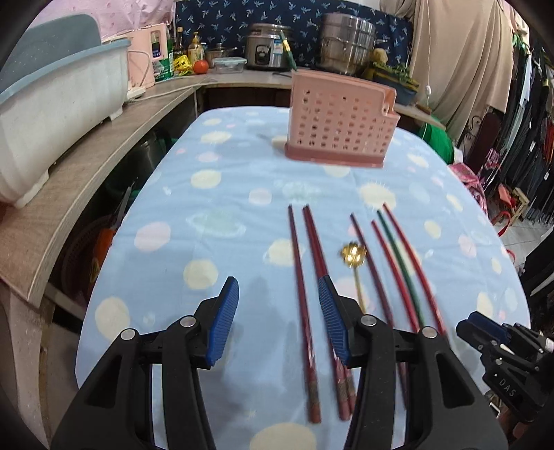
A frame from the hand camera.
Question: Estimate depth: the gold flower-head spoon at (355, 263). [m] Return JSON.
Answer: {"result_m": 0.215}

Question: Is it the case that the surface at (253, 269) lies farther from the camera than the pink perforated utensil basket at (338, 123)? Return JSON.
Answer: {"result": false}

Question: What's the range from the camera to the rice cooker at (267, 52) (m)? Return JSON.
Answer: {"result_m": 0.741}

